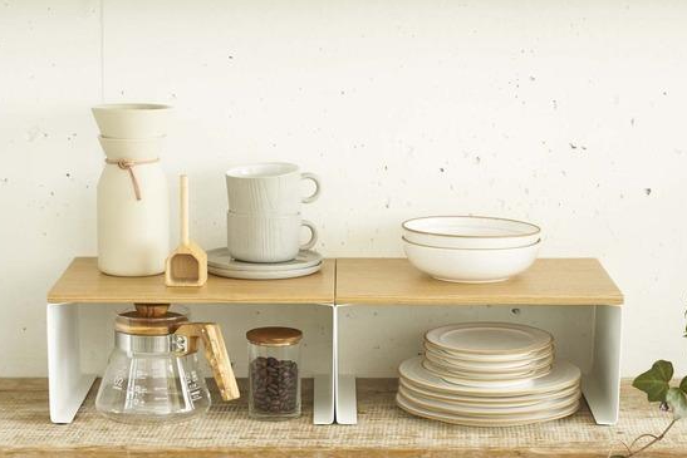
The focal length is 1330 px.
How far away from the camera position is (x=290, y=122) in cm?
225

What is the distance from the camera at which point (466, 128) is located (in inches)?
88.9

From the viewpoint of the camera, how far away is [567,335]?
2329 millimetres

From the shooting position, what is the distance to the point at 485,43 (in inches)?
87.7

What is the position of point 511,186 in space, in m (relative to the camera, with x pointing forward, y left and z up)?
(2.28, -0.29, 0.07)

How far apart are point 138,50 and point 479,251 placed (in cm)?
67

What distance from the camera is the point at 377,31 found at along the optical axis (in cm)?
222

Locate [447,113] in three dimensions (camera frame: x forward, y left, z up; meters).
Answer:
(2.25, -0.18, 0.20)

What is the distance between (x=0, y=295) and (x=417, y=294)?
76cm

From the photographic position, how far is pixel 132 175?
6.91ft

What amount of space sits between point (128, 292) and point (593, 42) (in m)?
0.88

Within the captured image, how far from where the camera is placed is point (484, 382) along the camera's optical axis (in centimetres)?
206

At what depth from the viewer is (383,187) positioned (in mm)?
2278

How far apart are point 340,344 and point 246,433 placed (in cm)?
35

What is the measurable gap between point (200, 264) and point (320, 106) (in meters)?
0.37

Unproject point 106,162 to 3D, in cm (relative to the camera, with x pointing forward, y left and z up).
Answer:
(214, 38, 11)

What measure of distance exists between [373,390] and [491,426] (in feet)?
0.88

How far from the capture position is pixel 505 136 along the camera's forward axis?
2263 millimetres
